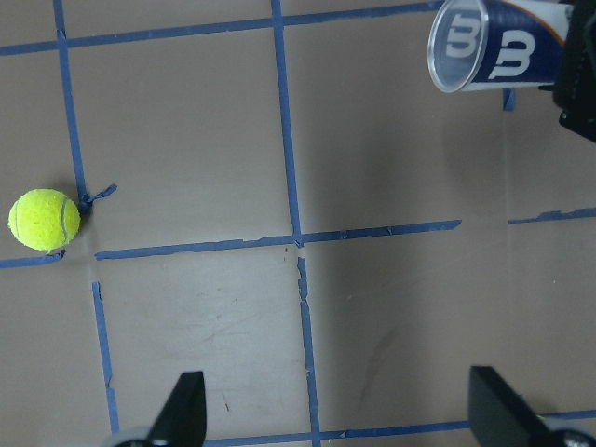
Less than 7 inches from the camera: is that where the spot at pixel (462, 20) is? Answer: Nope
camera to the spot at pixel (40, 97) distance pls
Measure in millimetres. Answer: 481 millimetres
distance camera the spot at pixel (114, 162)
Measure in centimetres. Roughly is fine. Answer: 49 centimetres
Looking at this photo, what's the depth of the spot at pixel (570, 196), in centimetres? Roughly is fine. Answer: 48 centimetres
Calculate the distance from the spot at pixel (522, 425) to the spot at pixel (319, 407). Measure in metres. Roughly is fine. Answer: 0.44 metres
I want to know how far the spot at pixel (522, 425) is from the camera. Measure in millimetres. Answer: 110 millimetres
